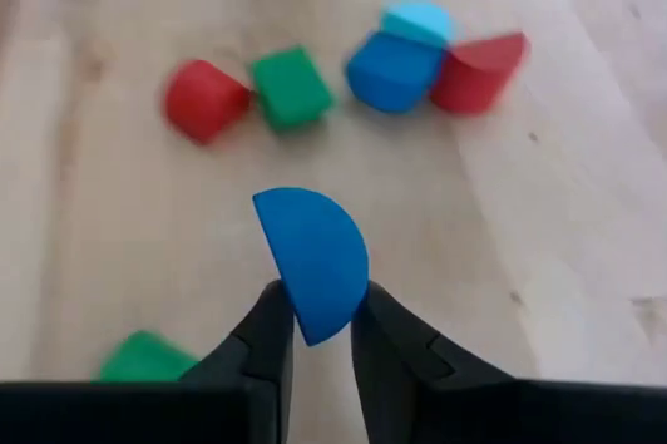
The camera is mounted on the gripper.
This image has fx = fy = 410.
From the image, the width of the green block located at <296, 98> is estimated at 3 centimetres.
From the image, the width of the blue half-round block located at <315, 240> is estimated at 2 centimetres.
In the real world, the longest dimension of the blue half-round block located at <315, 240> is about 3 centimetres.
When the blue half-round block located at <315, 240> and the light blue block located at <415, 20> are compared by camera distance, the farther is the light blue block.
